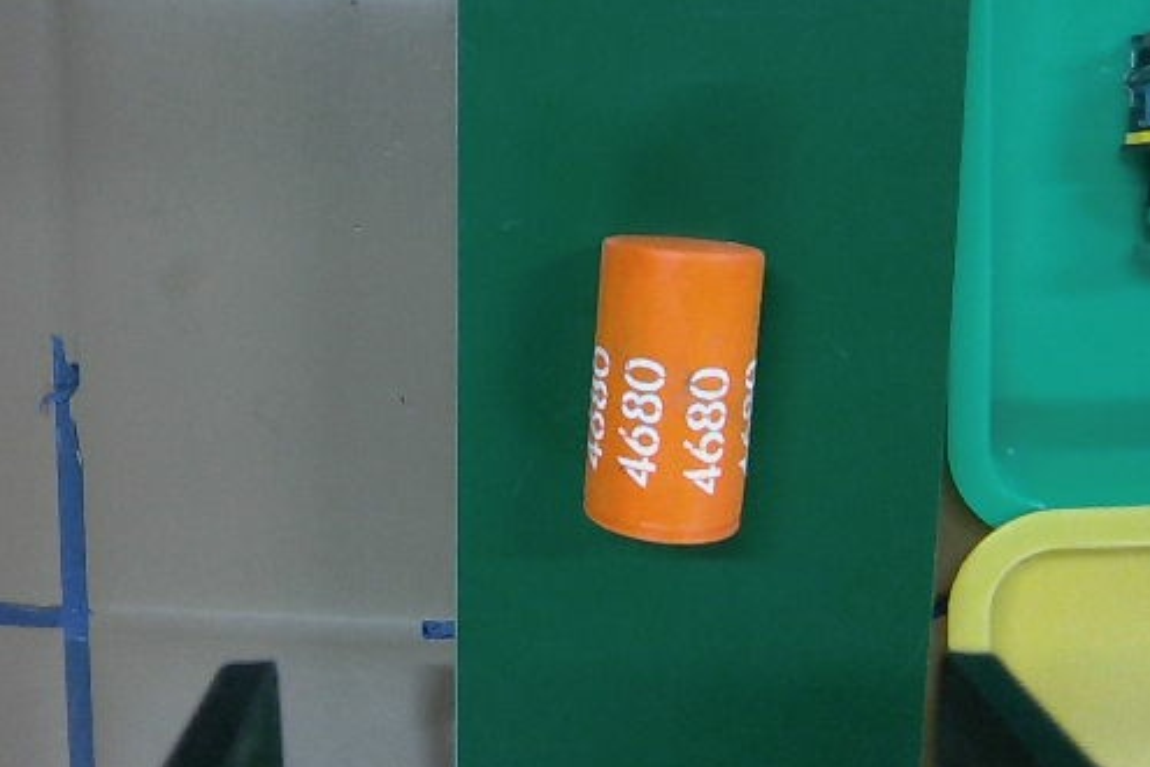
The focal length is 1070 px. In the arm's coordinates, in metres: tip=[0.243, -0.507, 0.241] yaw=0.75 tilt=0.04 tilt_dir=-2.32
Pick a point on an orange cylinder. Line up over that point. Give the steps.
Orange cylinder: pixel (681, 298)
Spot straight below the gripper: (586, 442)
Gap right in the picture: about 0.027 m
Gap up in the picture: about 0.043 m
Picture right, in the arm's axes = (cos(yaw), sin(yaw)) = (cos(0.75), sin(0.75)) = (0.732, 0.682)
Picture up, in the arm's axes = (-sin(yaw), cos(yaw)) = (-0.682, 0.732)
Move = gap right * picture right + gap up * picture up = 0.027 * (0.732, 0.682) + 0.043 * (-0.682, 0.732) = (-0.010, 0.050) m
New position = tip + move = (0.243, -0.507) + (-0.010, 0.050) = (0.233, -0.457) m
Distance to move = sqrt((-0.010)^2 + 0.050^2) = 0.051 m
Already lined up (within 0.02 m)? 0.051 >= 0.02, so no
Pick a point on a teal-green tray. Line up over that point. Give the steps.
Teal-green tray: pixel (1104, 340)
Spot straight below the gripper: (586, 442)
Gap right in the picture: about 0.190 m
Gap up in the picture: about 0.016 m
Picture right, in the arm's axes = (cos(yaw), sin(yaw)) = (cos(0.75), sin(0.75)) = (0.732, 0.682)
Picture up, in the arm's axes = (-sin(yaw), cos(yaw)) = (-0.682, 0.732)
Move = gap right * picture right + gap up * picture up = 0.190 * (0.732, 0.682) + 0.016 * (-0.682, 0.732) = (0.128, 0.141) m
New position = tip + move = (0.243, -0.507) + (0.128, 0.141) = (0.371, -0.366) m
Distance to move = sqrt(0.128^2 + 0.141^2) = 0.190 m
Already lined up (within 0.02 m)? 0.190 >= 0.02, so no
